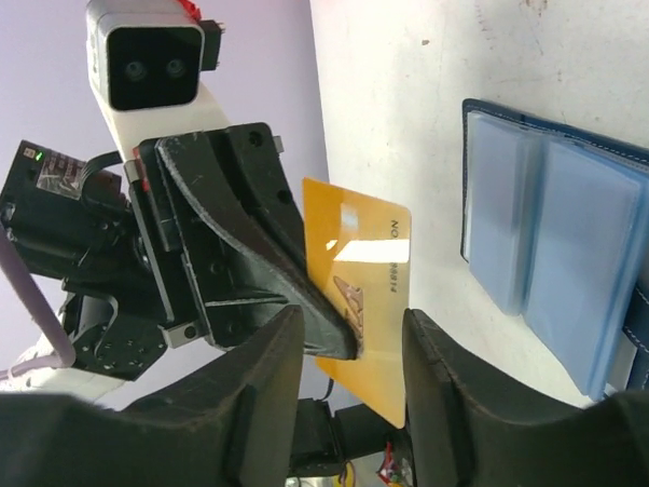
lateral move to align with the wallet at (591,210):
Right 9.2 cm.
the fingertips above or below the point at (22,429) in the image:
Above.
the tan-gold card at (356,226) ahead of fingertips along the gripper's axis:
2.8 cm.
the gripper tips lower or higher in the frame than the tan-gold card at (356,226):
Lower.
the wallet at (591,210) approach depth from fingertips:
4.8 cm.
